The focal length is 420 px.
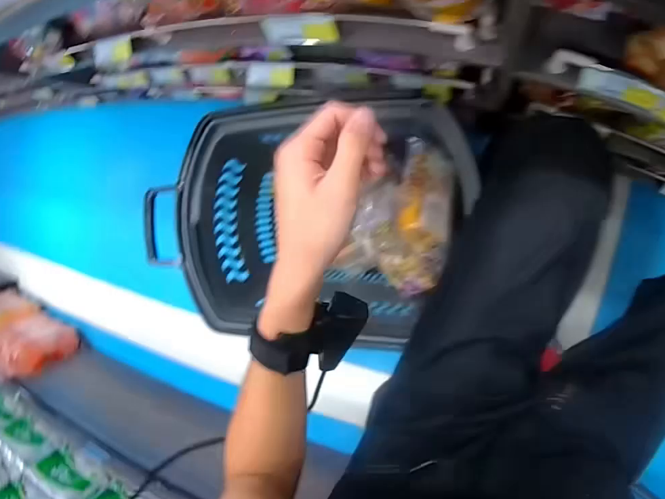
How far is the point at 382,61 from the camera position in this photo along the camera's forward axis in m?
0.570

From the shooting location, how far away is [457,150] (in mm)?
560

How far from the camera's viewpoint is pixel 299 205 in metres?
0.276

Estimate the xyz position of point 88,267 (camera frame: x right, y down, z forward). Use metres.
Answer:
(-1.144, 0.038, 1.707)

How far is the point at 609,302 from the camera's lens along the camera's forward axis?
77.9 cm

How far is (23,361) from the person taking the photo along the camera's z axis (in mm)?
1091

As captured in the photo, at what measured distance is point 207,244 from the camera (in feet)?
2.406

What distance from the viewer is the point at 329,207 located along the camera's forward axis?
10.71 inches

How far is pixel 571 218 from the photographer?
372 millimetres

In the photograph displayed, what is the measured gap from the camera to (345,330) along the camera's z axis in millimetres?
343

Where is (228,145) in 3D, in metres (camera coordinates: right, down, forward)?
(-0.194, -0.194, 0.742)

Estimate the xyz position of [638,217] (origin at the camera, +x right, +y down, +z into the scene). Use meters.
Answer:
(0.636, -0.094, 0.707)
